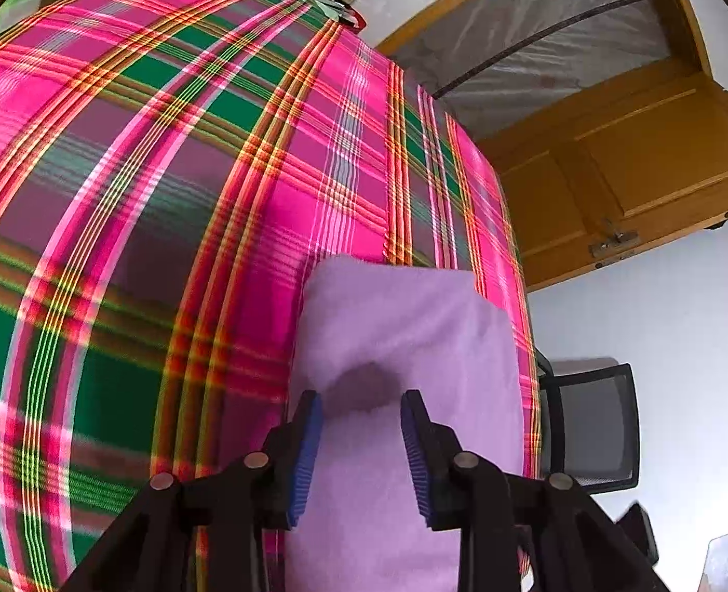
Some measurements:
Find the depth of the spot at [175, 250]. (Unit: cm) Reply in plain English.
The spot at [175, 250] has a depth from the camera of 13.7 centimeters.
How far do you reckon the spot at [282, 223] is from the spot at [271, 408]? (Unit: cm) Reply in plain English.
The real-world distance between the spot at [282, 223] and the spot at [271, 408] is approximately 11.0 centimeters.
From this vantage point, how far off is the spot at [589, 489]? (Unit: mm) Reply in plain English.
The spot at [589, 489] appears at a camera distance of 701 millimeters.
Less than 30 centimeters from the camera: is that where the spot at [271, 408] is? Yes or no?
yes
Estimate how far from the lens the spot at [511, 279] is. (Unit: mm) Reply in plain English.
Seen from the camera, the spot at [511, 279] lies at a depth of 450 millimeters.
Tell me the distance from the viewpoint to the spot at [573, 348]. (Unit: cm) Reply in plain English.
Along the camera's viewing axis, the spot at [573, 348] is 100.8 centimeters out.
